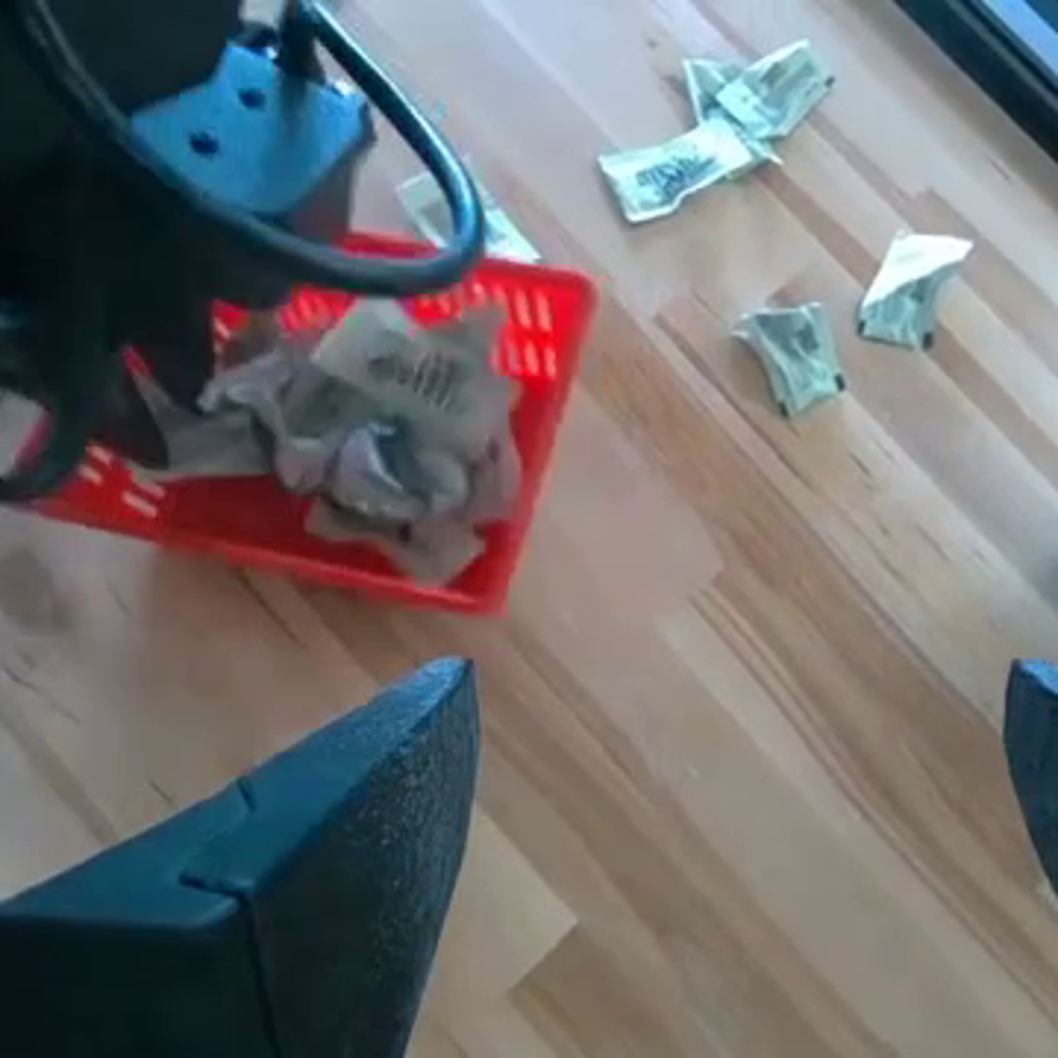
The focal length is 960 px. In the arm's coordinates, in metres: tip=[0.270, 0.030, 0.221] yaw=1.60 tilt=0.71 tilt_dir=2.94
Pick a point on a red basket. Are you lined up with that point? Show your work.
Red basket: at (233, 515)
Where the gripper would land if lowered vertically: (566, 804)
Error right in the image ≈ -0.120 m
Error up in the image ≈ 0.095 m
Image right, in the arm's axes = (cos(yaw), sin(yaw)) = (cos(1.60), sin(1.60)) = (-0.029, 1.000)
Image up, in the arm's axes = (-sin(yaw), cos(yaw)) = (-1.000, -0.029)
Move = error right × image right + error up × image up = -0.120 × (-0.029, 1.000) + 0.095 × (-1.000, -0.029) = (-0.092, -0.123) m
Goal = tip + move = (0.270, 0.030) + (-0.092, -0.123) = (0.178, -0.093) m
Length of the move = √((-0.092)² + (-0.123)²) = 0.154 m
Lined up (within 0.02 m)? 0.154 ≥ 0.02, so no
